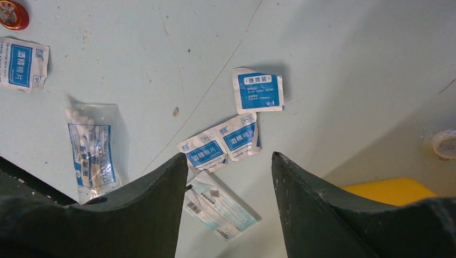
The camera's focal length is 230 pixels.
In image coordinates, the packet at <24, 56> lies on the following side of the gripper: left.
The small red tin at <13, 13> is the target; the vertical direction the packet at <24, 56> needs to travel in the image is up.
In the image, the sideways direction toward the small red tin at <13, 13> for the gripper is left.
